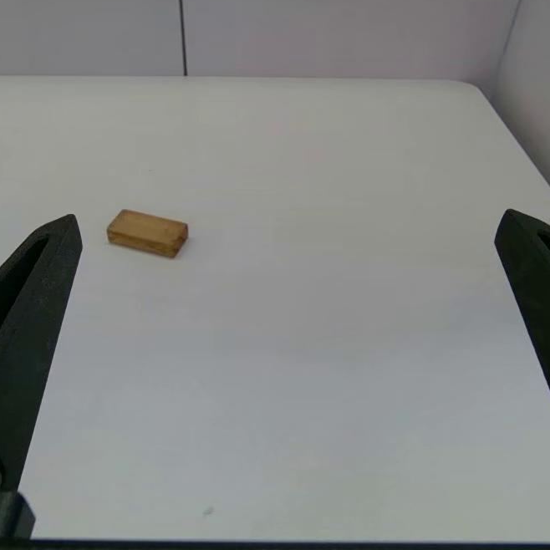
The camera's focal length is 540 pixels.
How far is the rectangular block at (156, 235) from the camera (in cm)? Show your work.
Real size ≈ 5.9 cm
Edges: (111, 224), (184, 242)
Size in pixels = √((184 − 111)² + (242 − 224)²) = 75 px
Depth = focal length × real size ÷ size in pixels = 540 × 5.9 ÷ 75 = 42.5 cm
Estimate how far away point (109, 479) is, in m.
0.27
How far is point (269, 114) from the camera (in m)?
0.59
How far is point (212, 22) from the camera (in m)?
0.61
